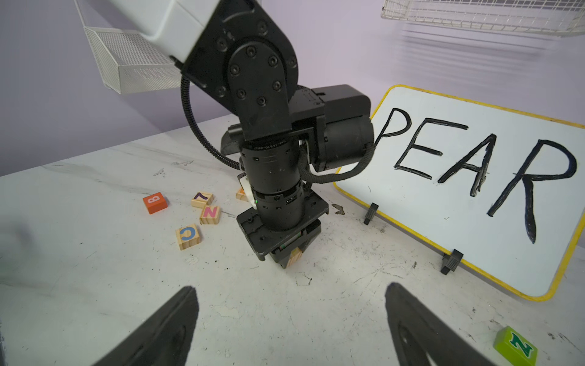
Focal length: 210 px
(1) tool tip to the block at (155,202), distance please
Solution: 35.7 centimeters
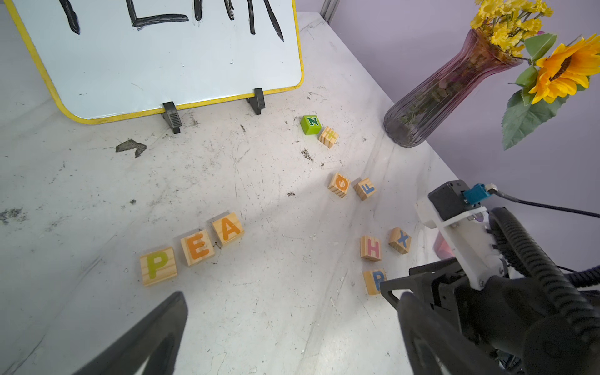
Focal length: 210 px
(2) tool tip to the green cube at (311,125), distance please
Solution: 33.0 centimeters
